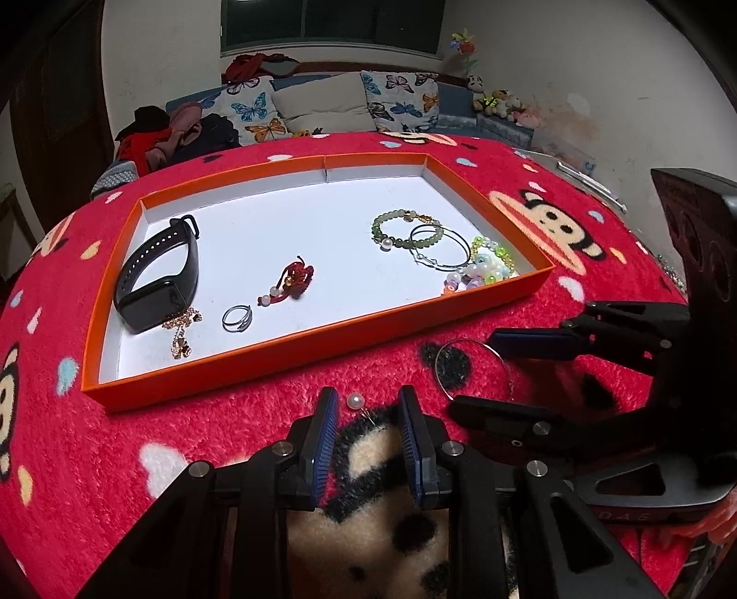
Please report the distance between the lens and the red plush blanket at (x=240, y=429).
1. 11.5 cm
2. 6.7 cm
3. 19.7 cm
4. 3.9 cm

1.

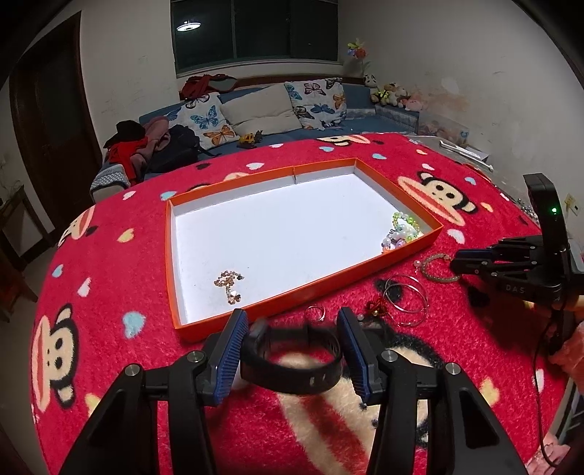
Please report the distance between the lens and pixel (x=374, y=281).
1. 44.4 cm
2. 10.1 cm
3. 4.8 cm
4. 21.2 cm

4.

